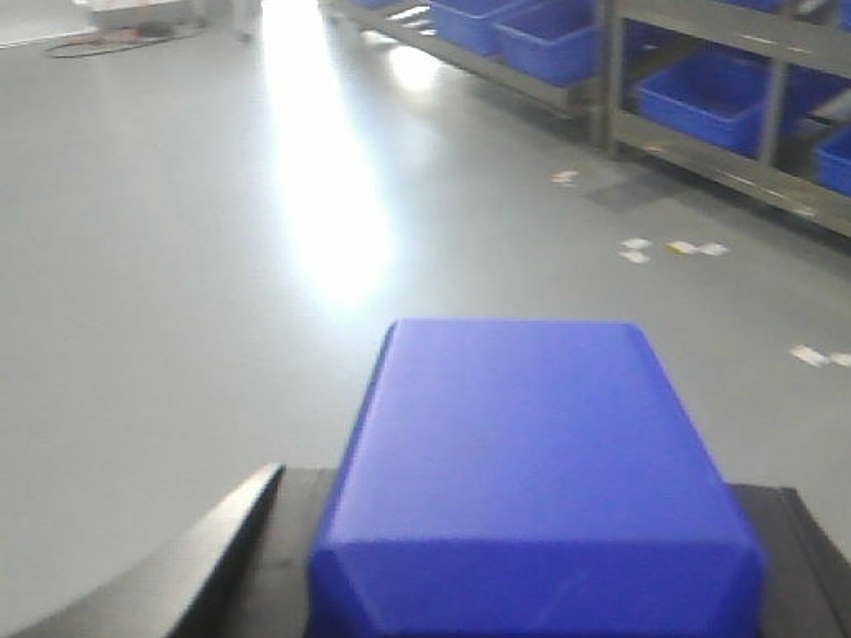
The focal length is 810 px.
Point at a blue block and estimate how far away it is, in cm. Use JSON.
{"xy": [537, 561], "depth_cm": 7.9}
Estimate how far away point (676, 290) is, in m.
2.086
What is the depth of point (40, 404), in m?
1.746
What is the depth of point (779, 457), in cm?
156.6
